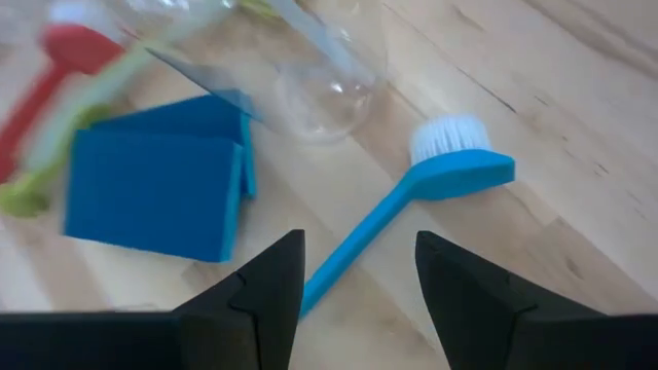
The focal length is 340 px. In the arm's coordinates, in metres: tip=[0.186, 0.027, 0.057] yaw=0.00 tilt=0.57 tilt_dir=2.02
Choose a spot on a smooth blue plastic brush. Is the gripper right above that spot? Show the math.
Smooth blue plastic brush: pixel (458, 169)
Going straight down, the gripper lands at: (386, 241)
Error right in the picture ≈ 0.035 m
Error up in the picture ≈ 0.032 m
Picture right, in the arm's axes = (cos(yaw), sin(yaw)) = (cos(0.00), sin(0.00)) = (1.000, 0.000)
Picture up, in the arm's axes = (-sin(yaw), cos(yaw)) = (0.000, 1.000)
Move = error right × picture right + error up × picture up = 0.035 × (1.000, 0.000) + 0.032 × (0.000, 1.000) = (0.035, 0.032) m
Goal = tip + move = (0.186, 0.027) + (0.035, 0.032) = (0.221, 0.059) m
Length of the move = √(0.035² + 0.032²) = 0.047 m
Lined up (within 0.02 m)? 0.047 ≥ 0.02, so no
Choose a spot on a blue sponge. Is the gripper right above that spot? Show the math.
Blue sponge: pixel (154, 185)
Going straight down, the gripper lands at: (386, 241)
Error right in the picture ≈ -0.120 m
Error up in the picture ≈ 0.031 m
Picture right, in the arm's axes = (cos(yaw), sin(yaw)) = (cos(0.00), sin(0.00)) = (1.000, 0.000)
Picture up, in the arm's axes = (-sin(yaw), cos(yaw)) = (0.000, 1.000)
Move = error right × picture right + error up × picture up = -0.120 × (1.000, 0.000) + 0.031 × (0.000, 1.000) = (-0.120, 0.031) m
Goal = tip + move = (0.186, 0.027) + (-0.120, 0.031) = (0.066, 0.058) m
Length of the move = √((-0.120)² + 0.031²) = 0.124 m
Lined up (within 0.02 m)? 0.124 ≥ 0.02, so no
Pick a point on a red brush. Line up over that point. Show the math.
Red brush: pixel (83, 36)
Going straight down, the gripper lands at: (386, 241)
Error right in the picture ≈ -0.179 m
Error up in the picture ≈ 0.127 m
Picture right, in the arm's axes = (cos(yaw), sin(yaw)) = (cos(0.00), sin(0.00)) = (1.000, 0.000)
Picture up, in the arm's axes = (-sin(yaw), cos(yaw)) = (0.000, 1.000)
Move = error right × picture right + error up × picture up = -0.179 × (1.000, 0.000) + 0.127 × (0.000, 1.000) = (-0.179, 0.127) m
Goal = tip + move = (0.186, 0.027) + (-0.179, 0.127) = (0.007, 0.154) m
Length of the move = √((-0.179)² + 0.127²) = 0.219 m
Lined up before the move (within 0.02 m)? 0.219 ≥ 0.02, so no
